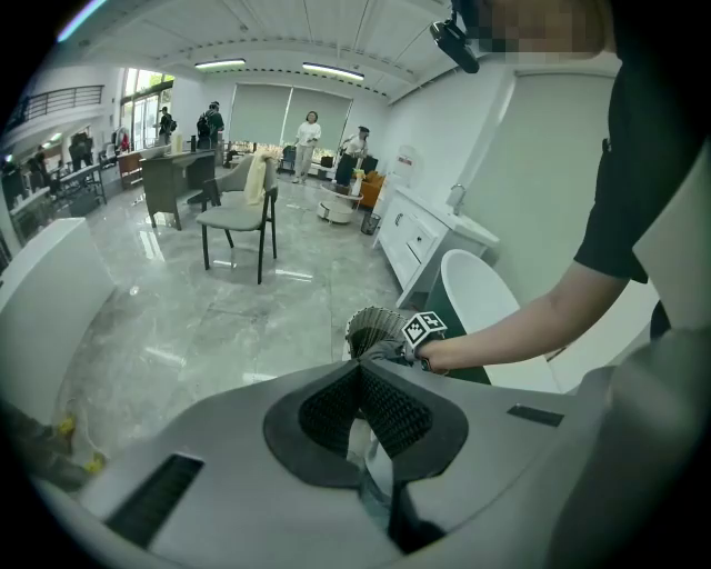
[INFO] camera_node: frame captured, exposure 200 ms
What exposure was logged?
200 ms

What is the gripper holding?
Nothing can be clearly seen held in the gripper's jaws.

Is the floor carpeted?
No, the floor is smooth, shiny and grey.

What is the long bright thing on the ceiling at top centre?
A ceiling light.

Camera distance of the spot at x=352, y=262?
approx. 170 cm

